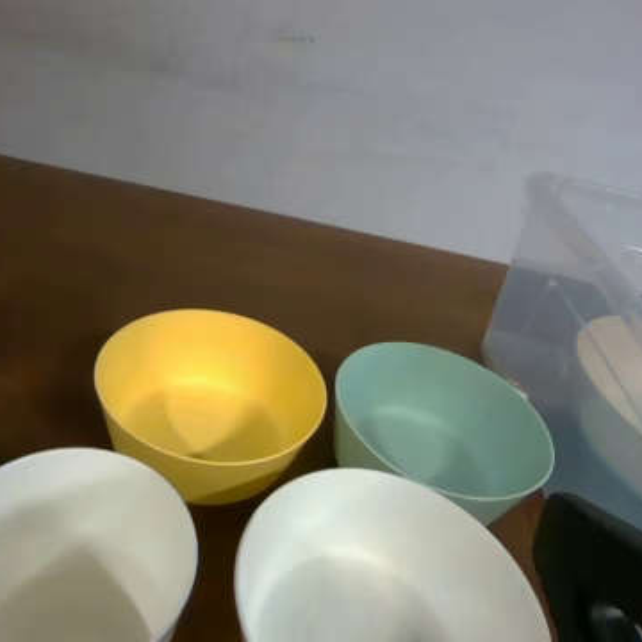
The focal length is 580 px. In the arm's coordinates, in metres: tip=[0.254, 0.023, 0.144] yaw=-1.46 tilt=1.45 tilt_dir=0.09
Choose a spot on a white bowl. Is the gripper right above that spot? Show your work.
White bowl: at (373, 564)
Going straight down, the gripper lands: below the image
Error right in the image ≈ 0.081 m
Error up in the image ≈ 0.104 m
Image right, in the arm's axes = (cos(yaw), sin(yaw)) = (cos(-1.46), sin(-1.46)) = (0.111, -0.994)
Image up, in the arm's axes = (-sin(yaw), cos(yaw)) = (0.994, 0.111)
Move = error right × image right + error up × image up = 0.081 × (0.111, -0.994) + 0.104 × (0.994, 0.111) = (0.112, -0.069) m
New position = tip + move = (0.254, 0.023) + (0.112, -0.069) = (0.366, -0.046) m
Length of the move = √(0.112² + (-0.069)²) = 0.132 m
Lined up (within 0.02 m)? 0.132 ≥ 0.02, so no
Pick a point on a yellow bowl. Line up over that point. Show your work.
Yellow bowl: at (211, 384)
Going straight down, the gripper lands: below the image
Error right in the image ≈ -0.004 m
Error up in the image ≈ 0.219 m
Image right, in the arm's axes = (cos(yaw), sin(yaw)) = (cos(-1.46), sin(-1.46)) = (0.111, -0.994)
Image up, in the arm's axes = (-sin(yaw), cos(yaw)) = (0.994, 0.111)
Move = error right × image right + error up × image up = -0.004 × (0.111, -0.994) + 0.219 × (0.994, 0.111) = (0.217, 0.028) m
New position = tip + move = (0.254, 0.023) + (0.217, 0.028) = (0.471, 0.051) m
Length of the move = √(0.217² + 0.028²) = 0.219 m
Lined up before the move (within 0.02 m)? 0.219 ≥ 0.02, so no
